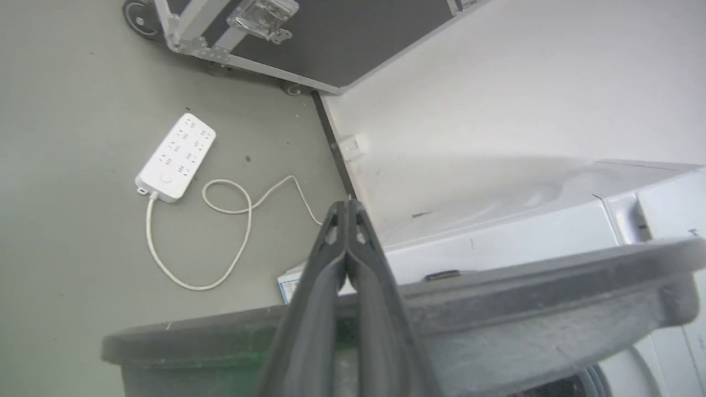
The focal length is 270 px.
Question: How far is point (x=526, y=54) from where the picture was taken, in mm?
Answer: About 874 mm from the camera.

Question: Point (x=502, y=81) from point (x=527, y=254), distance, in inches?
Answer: Looks like 30.0 in.

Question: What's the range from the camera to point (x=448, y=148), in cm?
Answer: About 102.9 cm.

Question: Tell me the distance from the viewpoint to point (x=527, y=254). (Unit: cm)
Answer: About 39.1 cm from the camera.

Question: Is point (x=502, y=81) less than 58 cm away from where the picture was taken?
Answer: no

